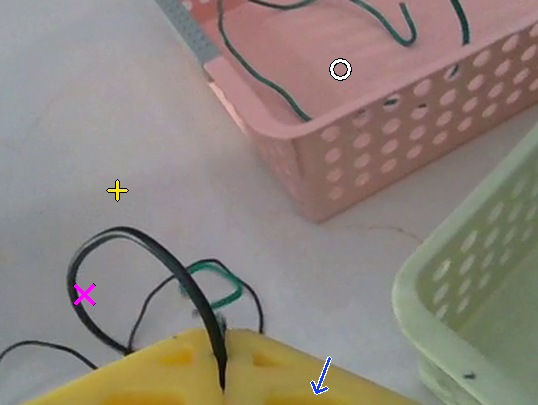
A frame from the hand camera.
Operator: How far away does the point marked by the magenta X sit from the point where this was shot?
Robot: 29 cm
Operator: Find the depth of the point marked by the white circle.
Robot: 35 cm
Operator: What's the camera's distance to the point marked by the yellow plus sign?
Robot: 33 cm
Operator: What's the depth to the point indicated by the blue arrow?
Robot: 7 cm
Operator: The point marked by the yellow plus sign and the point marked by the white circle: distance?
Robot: 15 cm
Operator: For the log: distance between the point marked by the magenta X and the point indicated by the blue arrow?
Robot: 24 cm
